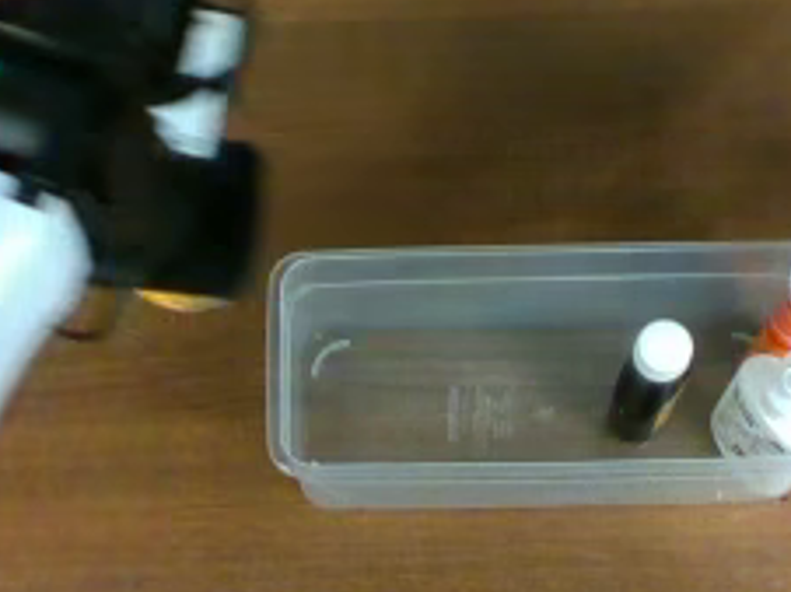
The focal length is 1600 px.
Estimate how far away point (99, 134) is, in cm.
50.5
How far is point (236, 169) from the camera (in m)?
0.683
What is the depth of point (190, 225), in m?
0.666
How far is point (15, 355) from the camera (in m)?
0.504
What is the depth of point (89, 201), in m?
0.513
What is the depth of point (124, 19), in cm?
56.6
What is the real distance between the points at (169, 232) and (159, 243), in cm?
0.6
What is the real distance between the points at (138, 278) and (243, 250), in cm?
4.7
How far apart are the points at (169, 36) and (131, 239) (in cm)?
8.2
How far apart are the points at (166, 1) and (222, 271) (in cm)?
13.3
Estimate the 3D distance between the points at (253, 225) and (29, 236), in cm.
20.2
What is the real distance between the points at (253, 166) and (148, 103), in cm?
14.0
